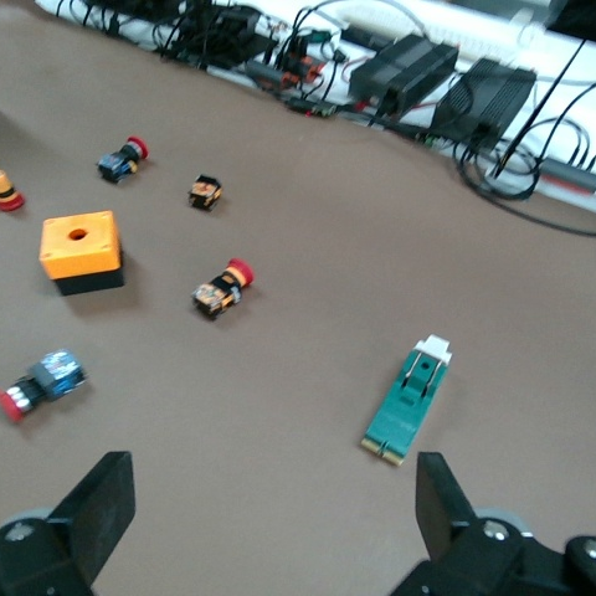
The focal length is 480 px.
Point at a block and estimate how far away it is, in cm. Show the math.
Pixel: (81, 255)
Edges: (74, 214), (87, 290)
Span in the image = √((87 - 74)² + (290 - 214)²) = 77 px
Real span ≈ 9.4 cm
Distance = focal length × real span / span in the image = 480 × 9.4 / 77 = 58.6 cm
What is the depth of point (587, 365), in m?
0.563
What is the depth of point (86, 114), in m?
0.851
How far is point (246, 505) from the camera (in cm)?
44.4
